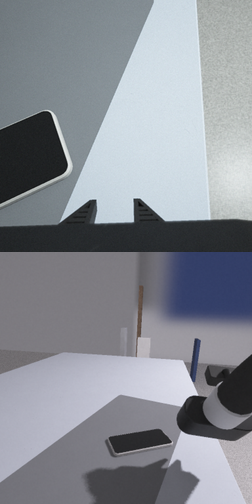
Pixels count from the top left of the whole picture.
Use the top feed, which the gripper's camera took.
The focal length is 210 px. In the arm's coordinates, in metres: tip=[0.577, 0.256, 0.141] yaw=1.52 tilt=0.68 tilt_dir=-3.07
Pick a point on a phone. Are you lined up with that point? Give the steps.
Phone: at (16, 163)
Where the gripper would land if lowered straight down: (128, 208)
Offset right in the image ≈ -0.102 m
Offset up in the image ≈ 0.041 m
Image right, in the arm's axes = (cos(yaw), sin(yaw)) = (cos(1.52), sin(1.52)) = (0.051, 0.999)
Image up, in the arm's axes = (-sin(yaw), cos(yaw)) = (-0.999, 0.051)
Move = offset right · image right + offset up · image up = -0.102 · (0.051, 0.999) + 0.041 · (-0.999, 0.051) = (-0.046, -0.100) m
Goal = tip + move = (0.577, 0.256) + (-0.046, -0.100) = (0.531, 0.156) m
Length of the move = √((-0.046)² + (-0.100)²) = 0.110 m
Lined up (within 0.02 m)? 0.110 ≥ 0.02, so no
